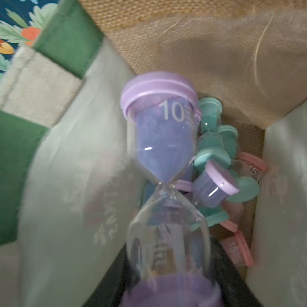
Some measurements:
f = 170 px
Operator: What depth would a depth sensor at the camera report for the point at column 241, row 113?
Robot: 23.3 cm.
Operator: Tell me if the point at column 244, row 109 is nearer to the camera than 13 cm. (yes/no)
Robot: No.
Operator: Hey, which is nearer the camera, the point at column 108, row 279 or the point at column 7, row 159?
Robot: The point at column 108, row 279.
